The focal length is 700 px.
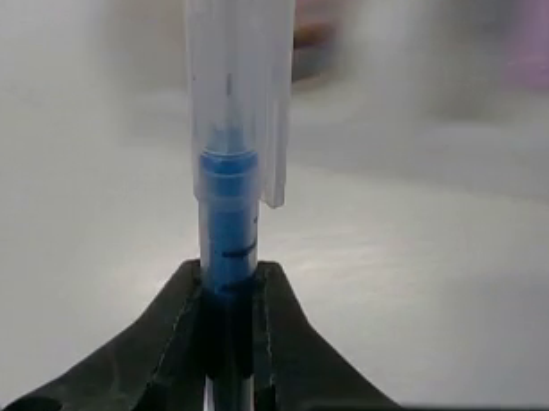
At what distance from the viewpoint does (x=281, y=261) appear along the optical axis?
0.311 meters

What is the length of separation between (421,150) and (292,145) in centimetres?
5.7

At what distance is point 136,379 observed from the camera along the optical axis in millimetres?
85

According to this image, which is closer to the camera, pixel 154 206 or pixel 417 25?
pixel 417 25

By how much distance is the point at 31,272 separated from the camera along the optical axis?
35.8cm

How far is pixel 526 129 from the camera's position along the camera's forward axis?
27.8 cm

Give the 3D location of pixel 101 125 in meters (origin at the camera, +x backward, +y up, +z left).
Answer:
(-0.352, 0.040, 0.088)

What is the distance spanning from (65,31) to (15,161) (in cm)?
7.4

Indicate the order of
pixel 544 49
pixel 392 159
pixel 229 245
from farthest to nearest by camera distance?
1. pixel 392 159
2. pixel 544 49
3. pixel 229 245

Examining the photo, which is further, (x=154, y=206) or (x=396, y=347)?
(x=154, y=206)

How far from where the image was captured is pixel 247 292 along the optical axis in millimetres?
125

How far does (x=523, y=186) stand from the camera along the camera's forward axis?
0.278 metres

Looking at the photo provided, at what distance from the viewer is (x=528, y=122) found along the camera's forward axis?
10.95 inches

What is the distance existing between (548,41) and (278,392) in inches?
9.12

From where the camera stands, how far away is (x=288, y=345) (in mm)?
97

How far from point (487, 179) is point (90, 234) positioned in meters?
0.190

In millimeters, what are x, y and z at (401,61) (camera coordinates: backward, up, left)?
(-300, 62, -54)

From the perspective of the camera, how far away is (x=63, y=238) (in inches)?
13.91

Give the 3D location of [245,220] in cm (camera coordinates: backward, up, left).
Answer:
(-12.0, -0.3, 0.5)

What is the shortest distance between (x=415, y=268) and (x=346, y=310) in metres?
0.034

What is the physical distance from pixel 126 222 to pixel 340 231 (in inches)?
4.24

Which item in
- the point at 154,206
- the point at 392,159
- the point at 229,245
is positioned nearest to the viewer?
the point at 229,245

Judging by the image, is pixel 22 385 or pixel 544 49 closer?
pixel 544 49
